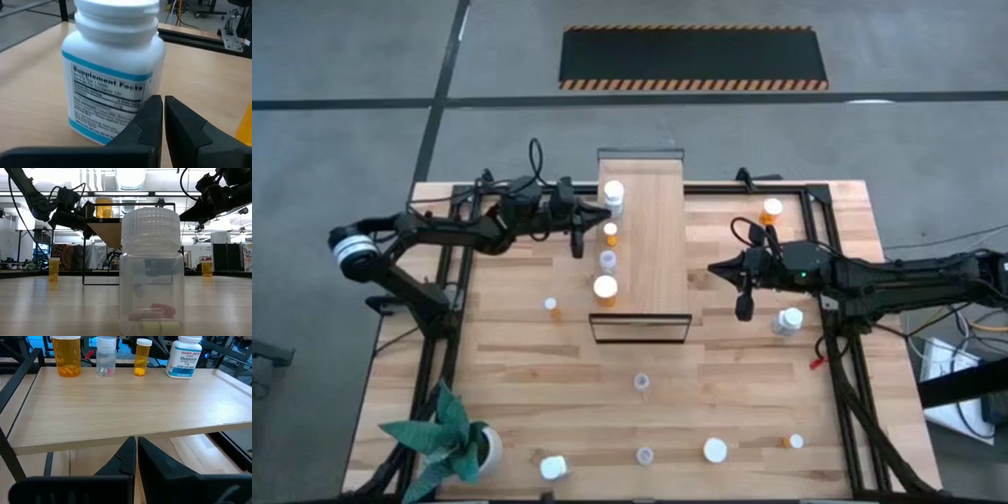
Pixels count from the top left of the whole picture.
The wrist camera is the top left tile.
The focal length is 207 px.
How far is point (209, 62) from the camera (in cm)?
22.9
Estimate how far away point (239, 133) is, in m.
0.112
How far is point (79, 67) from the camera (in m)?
0.096
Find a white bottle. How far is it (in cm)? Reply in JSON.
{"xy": [113, 72], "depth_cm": 9.0}
